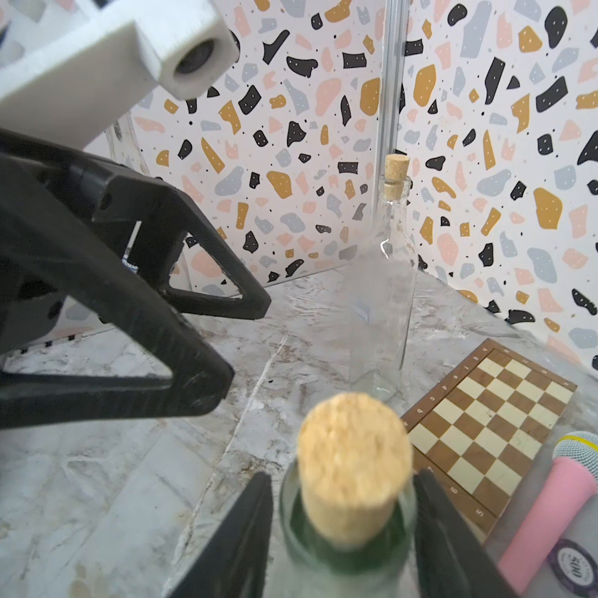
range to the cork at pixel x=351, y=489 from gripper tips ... 0.037 m.
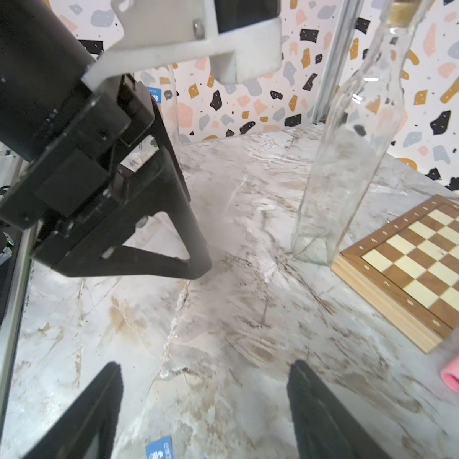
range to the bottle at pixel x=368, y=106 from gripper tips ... 0.245 m.
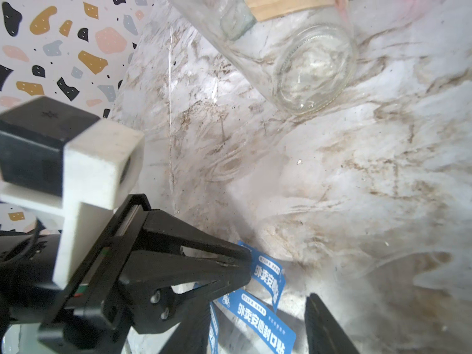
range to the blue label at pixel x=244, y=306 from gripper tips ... 0.077 m.
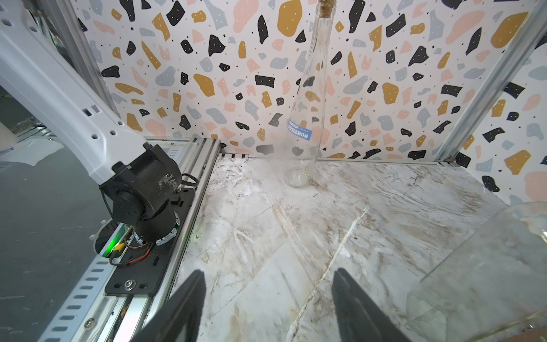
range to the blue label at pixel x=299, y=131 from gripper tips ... 0.301 m.
